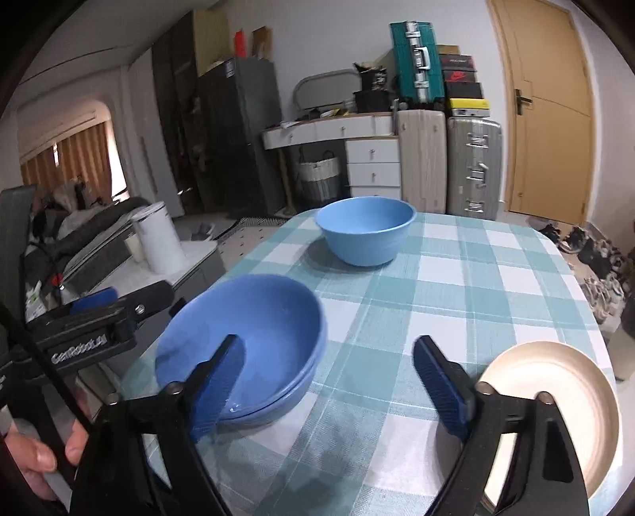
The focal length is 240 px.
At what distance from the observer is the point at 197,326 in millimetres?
233

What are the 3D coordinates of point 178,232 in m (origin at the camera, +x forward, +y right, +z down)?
(2.086, -1.513, -0.430)

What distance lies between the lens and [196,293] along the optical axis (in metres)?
0.711

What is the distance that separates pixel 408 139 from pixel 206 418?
1.513m

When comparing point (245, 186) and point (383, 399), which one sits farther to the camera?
point (245, 186)

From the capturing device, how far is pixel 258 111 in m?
1.542

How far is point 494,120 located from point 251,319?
2005 mm

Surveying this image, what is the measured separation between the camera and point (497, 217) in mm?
1484

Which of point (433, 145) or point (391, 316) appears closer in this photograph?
point (391, 316)

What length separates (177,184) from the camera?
7.306ft

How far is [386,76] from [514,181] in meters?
1.241

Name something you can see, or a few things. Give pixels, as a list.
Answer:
- plate (583, 403)

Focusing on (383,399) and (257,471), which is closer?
(257,471)

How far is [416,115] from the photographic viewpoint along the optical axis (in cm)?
110.6

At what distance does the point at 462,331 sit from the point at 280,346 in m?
0.216

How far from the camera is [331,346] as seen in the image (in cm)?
27.8

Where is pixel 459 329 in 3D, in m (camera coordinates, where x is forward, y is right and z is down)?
(0.263, 0.160, 0.067)

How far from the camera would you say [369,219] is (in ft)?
1.472
